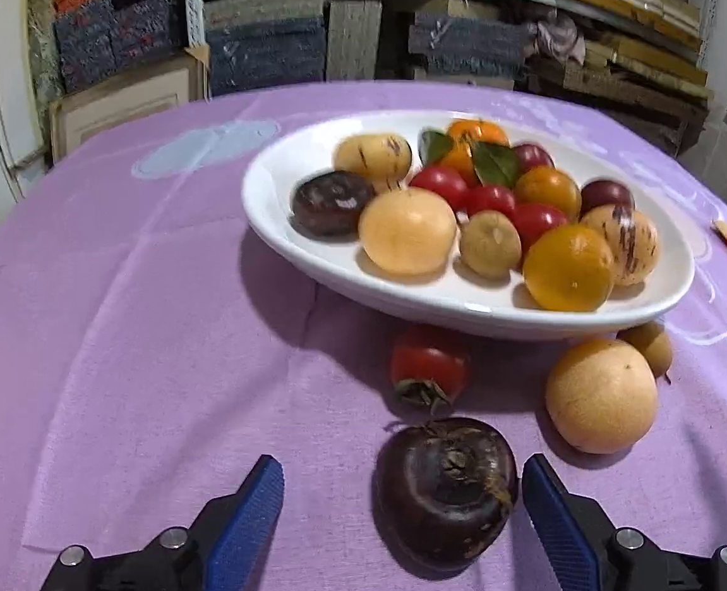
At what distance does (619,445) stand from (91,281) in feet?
0.96

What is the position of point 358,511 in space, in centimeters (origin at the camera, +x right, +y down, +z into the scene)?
(-0.3, 6.7, 10.9)

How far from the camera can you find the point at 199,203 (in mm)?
268

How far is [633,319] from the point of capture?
11.0 centimetres

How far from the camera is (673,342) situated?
0.16m

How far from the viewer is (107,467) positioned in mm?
119

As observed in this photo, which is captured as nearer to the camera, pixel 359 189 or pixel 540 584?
pixel 540 584

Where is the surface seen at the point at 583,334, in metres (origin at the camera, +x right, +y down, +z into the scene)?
(0.075, 0.011, 0.117)

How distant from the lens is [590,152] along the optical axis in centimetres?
38.3

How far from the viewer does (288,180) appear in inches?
8.66

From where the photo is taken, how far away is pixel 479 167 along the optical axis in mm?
199

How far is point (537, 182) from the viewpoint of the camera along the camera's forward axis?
188 mm

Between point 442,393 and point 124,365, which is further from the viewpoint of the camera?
point 124,365

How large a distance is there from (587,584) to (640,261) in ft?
0.46

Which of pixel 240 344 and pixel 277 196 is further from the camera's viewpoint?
pixel 277 196

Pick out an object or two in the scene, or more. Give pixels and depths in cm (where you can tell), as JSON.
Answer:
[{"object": "dark purple fruit", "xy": [446, 490], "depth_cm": 8.9}, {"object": "small brown fruit", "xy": [648, 345], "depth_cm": 13.1}, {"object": "pale round fruit", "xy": [601, 396], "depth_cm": 10.8}, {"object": "red persimmon", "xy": [429, 367], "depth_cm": 12.2}, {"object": "white oval bowl", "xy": [301, 244]}]

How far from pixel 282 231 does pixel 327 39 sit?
1252 millimetres

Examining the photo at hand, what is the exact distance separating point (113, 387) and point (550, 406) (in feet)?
0.61
